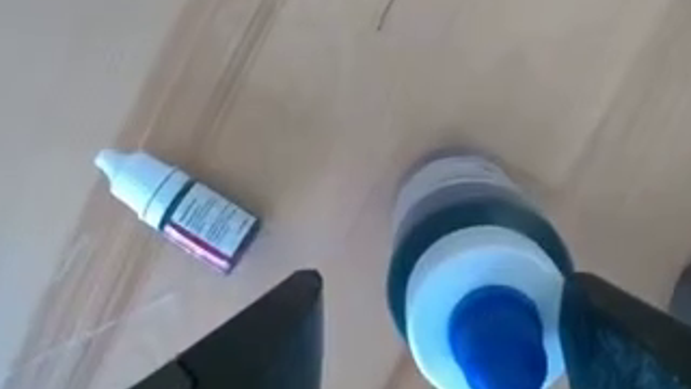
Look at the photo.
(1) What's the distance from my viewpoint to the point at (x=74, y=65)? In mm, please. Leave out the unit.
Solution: 205
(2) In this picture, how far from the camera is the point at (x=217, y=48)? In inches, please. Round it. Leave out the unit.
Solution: 8
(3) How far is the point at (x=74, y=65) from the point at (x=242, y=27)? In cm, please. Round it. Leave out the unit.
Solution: 5
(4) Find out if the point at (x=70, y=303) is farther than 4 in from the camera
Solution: Yes.
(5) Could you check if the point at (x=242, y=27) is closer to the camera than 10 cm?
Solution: No.
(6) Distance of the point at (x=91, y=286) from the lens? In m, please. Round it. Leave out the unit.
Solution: 0.22
